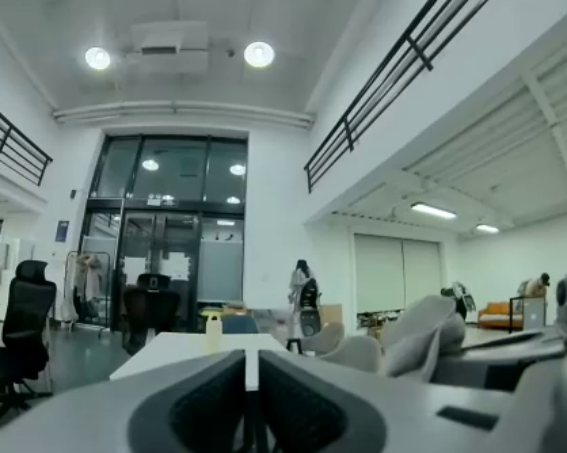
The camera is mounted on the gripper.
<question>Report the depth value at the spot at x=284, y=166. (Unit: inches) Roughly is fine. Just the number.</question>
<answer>180</answer>
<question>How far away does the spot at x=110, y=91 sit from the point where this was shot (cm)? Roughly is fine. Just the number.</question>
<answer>342</answer>
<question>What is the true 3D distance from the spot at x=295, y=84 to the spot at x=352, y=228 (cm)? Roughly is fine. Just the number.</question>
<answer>360</answer>
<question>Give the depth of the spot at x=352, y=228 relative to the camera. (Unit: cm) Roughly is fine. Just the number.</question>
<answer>465</answer>
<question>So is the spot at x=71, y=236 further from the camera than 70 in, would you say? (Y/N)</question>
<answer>Y</answer>
